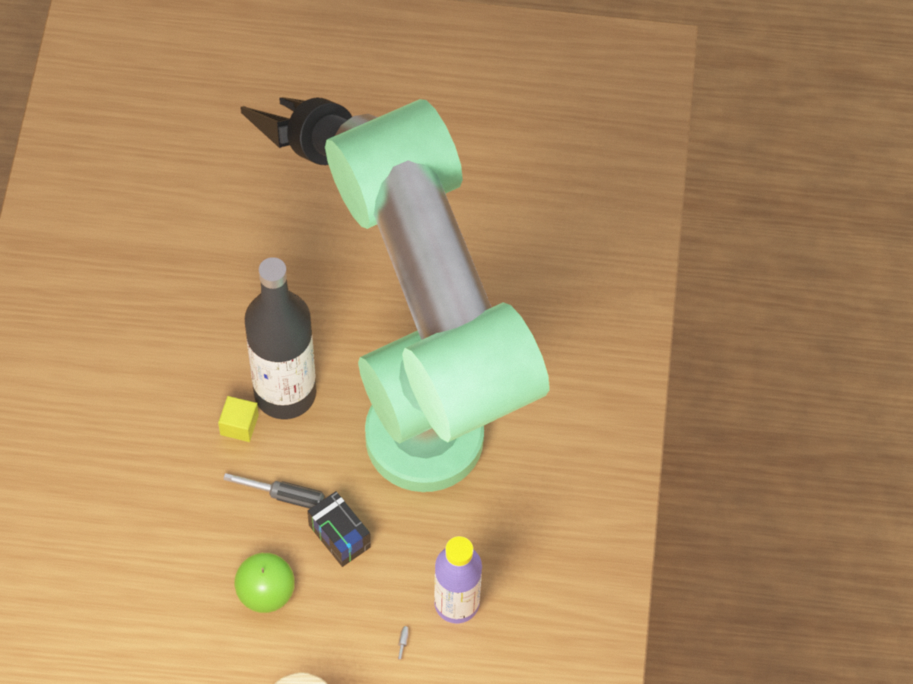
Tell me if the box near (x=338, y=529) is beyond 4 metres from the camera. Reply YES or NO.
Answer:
NO.
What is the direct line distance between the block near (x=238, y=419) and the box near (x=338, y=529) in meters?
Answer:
0.19 metres.
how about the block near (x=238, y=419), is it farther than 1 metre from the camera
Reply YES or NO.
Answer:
YES.
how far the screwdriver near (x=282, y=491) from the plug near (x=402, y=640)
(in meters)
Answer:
0.23 metres.
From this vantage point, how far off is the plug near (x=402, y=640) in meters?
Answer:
2.75 metres.
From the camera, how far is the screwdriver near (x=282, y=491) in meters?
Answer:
2.83 metres.
